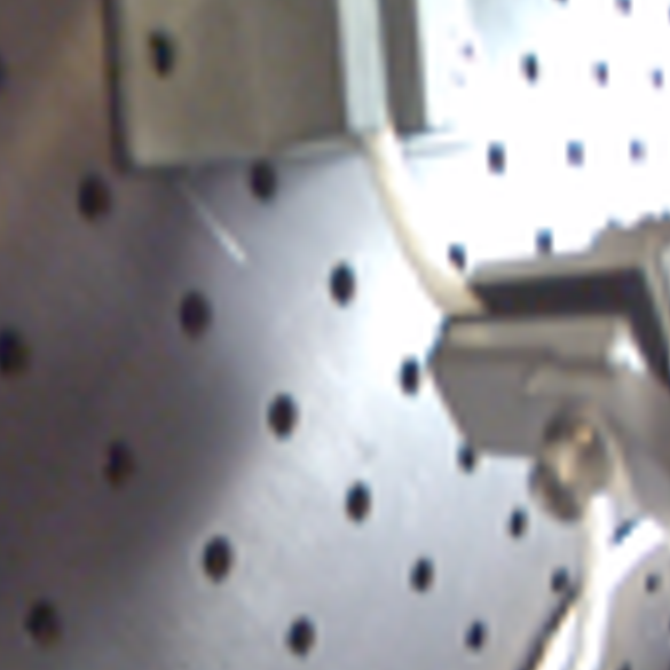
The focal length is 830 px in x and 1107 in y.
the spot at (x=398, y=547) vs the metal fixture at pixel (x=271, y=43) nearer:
the metal fixture at pixel (x=271, y=43)
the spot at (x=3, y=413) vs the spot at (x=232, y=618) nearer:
the spot at (x=3, y=413)
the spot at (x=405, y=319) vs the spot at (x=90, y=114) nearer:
the spot at (x=90, y=114)
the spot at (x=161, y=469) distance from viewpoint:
6 inches
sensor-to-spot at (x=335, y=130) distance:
5 inches
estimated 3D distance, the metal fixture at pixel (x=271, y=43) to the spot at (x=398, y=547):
3 inches
